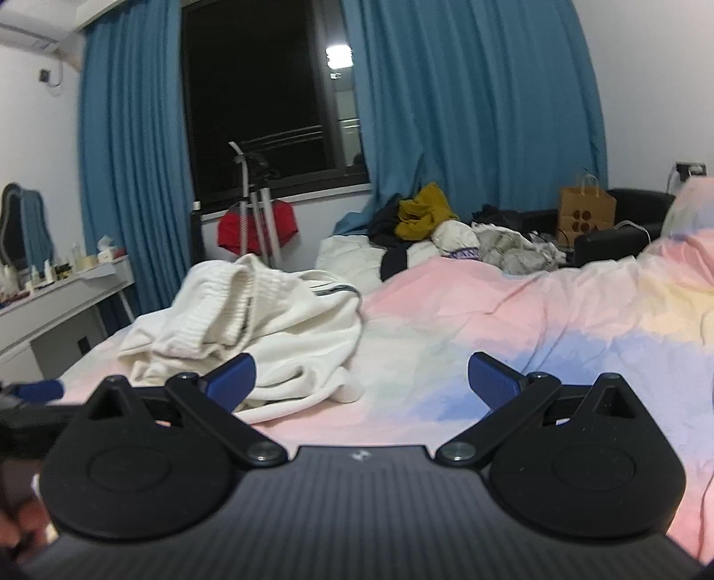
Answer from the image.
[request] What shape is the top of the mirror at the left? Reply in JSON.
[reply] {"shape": "rounded"}
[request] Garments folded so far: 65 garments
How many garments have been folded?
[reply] So far, 65 garments have been folded.
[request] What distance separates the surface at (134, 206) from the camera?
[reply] 1.75 m.
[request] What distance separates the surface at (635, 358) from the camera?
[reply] 0.35 m.
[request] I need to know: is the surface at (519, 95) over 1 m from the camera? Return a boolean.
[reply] True
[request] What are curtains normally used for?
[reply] Curtains are used to cover a window and block light or give privacy.
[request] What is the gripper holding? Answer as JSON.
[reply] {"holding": null}
